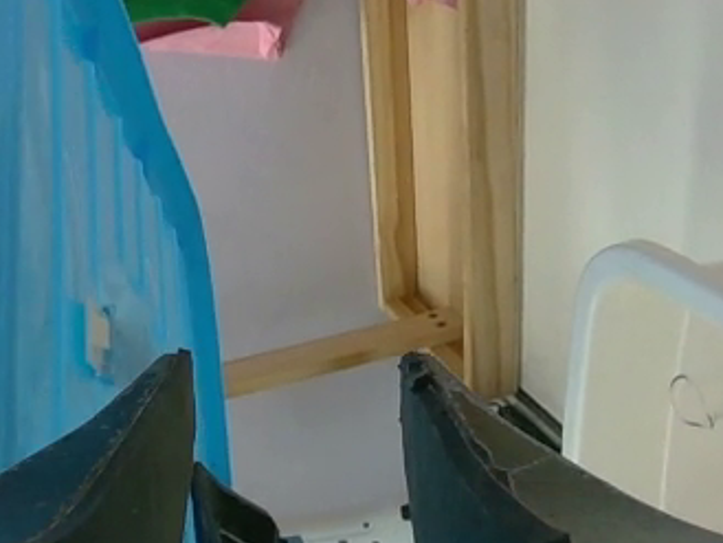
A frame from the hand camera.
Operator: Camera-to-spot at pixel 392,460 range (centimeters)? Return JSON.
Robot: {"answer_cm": 114}
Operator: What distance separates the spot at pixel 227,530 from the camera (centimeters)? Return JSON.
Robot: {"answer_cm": 42}
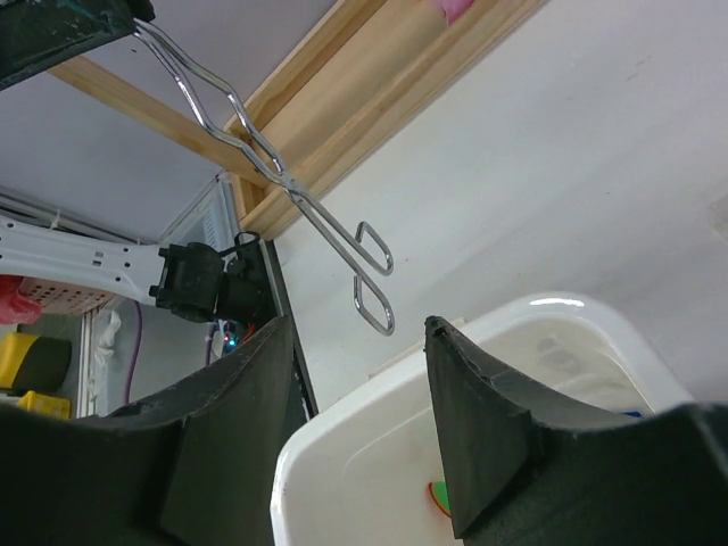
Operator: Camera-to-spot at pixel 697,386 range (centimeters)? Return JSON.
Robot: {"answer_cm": 30}
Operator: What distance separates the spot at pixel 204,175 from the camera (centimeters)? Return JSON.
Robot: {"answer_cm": 81}
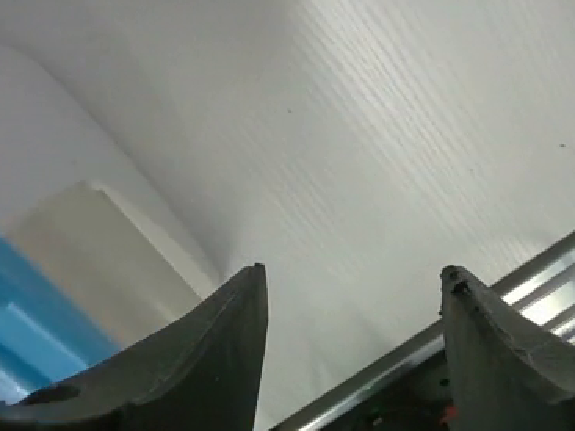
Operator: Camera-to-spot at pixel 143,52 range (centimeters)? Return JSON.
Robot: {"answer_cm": 30}
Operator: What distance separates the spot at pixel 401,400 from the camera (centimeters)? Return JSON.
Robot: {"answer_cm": 40}
